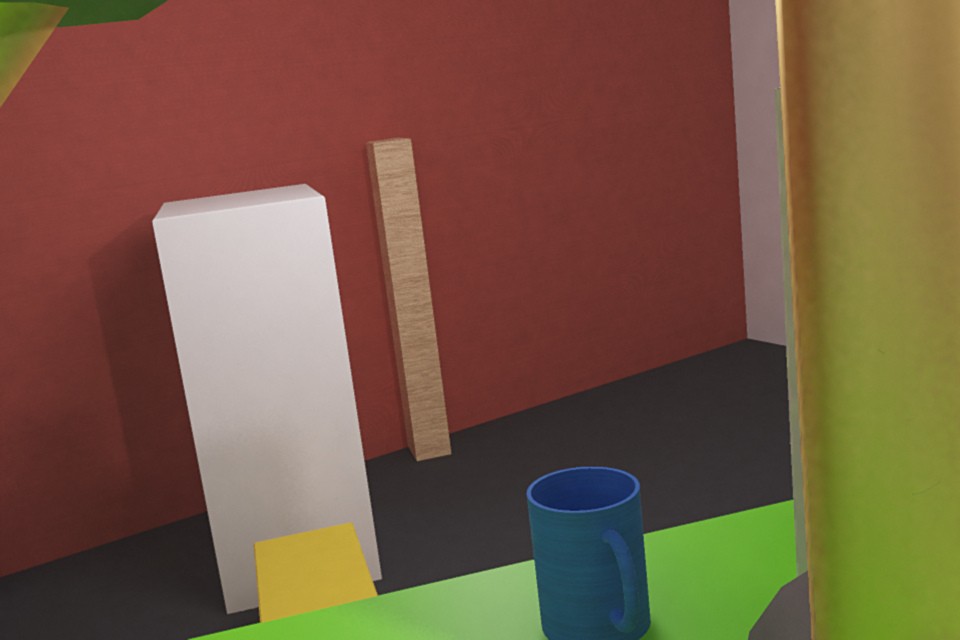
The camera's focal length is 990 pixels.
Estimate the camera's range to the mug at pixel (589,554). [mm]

In this image, the depth of the mug at pixel (589,554) is roughly 712 mm.

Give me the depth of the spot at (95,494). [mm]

The image puts the spot at (95,494) at a depth of 3352 mm.

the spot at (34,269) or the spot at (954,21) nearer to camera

Comparing the spot at (34,269) and the spot at (954,21), the smaller distance from the camera belongs to the spot at (954,21).

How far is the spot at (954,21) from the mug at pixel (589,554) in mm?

The distance from the spot at (954,21) to the mug at pixel (589,554) is 511 mm.

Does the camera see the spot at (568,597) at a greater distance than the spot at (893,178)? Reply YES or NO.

YES

